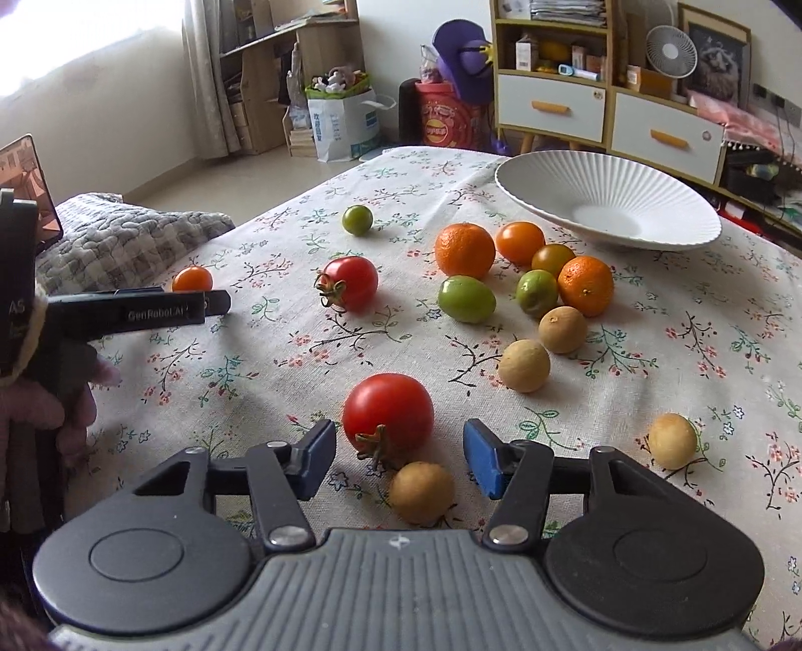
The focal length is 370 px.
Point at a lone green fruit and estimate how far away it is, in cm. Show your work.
Location: (357, 219)
Opposite edges: (348, 233), (366, 206)
Size in pixels = √((366 - 348)² + (233 - 206)²) = 32 px
Actual size ≈ 2.8 cm
Depth = focal length · actual size / size in pixels = 370 · 2.8 / 32 = 32.4 cm
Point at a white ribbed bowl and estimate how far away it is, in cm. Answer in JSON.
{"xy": [609, 206], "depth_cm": 31.2}
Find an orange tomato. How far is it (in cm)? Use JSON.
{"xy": [192, 279], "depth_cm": 26.5}
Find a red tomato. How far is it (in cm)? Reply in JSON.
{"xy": [387, 413], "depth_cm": 14.6}
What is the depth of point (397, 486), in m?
0.137
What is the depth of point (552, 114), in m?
0.963
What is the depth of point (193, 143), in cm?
185.4
